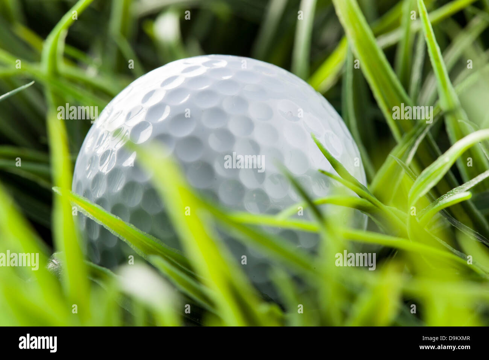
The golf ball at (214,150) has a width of 4.3 cm.
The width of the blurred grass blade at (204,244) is 0.4 cm.
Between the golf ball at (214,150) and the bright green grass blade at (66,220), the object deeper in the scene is the golf ball.
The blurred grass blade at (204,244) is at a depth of 6.7 cm.
